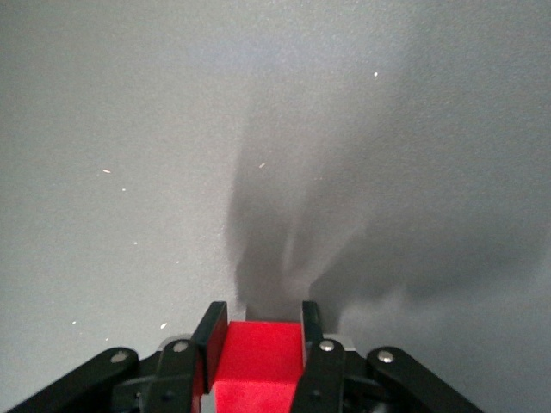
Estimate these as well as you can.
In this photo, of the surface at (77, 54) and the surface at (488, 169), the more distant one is the surface at (77, 54).
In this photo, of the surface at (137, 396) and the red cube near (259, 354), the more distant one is the red cube near (259, 354).
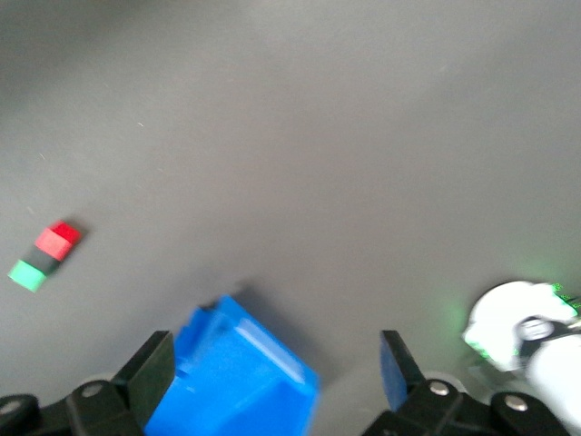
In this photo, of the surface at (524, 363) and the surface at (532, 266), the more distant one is the surface at (532, 266).
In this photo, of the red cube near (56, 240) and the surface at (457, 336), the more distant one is the surface at (457, 336).
